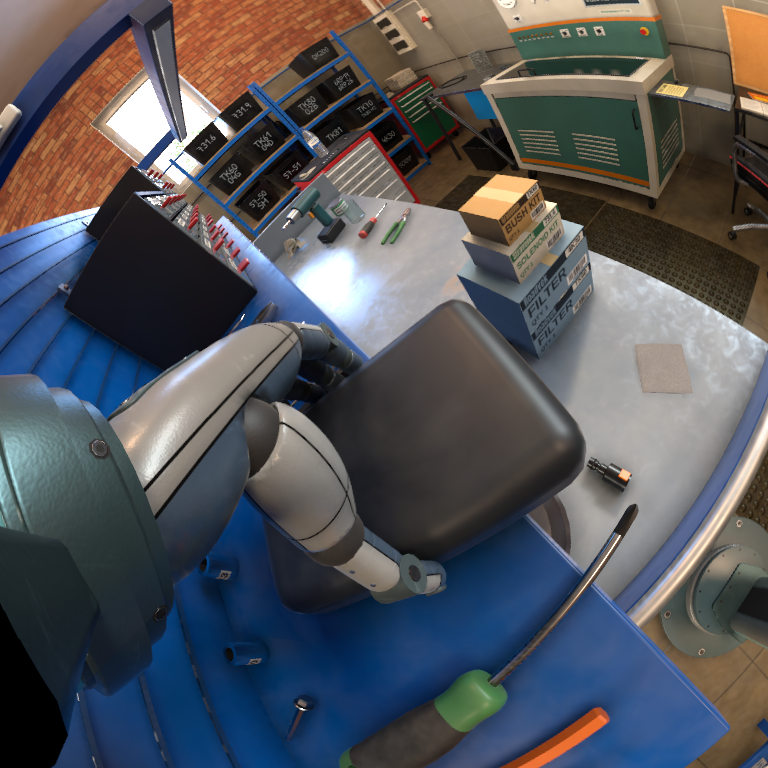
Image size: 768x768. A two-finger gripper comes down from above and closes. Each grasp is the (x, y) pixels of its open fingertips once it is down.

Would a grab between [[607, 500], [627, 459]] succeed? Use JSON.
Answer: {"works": true}

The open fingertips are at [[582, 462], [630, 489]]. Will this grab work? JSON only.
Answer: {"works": true}

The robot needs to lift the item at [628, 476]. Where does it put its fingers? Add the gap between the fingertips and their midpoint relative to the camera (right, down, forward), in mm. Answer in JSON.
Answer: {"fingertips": [[598, 488], [616, 459]], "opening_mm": 49, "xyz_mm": [325, 130, 396]}

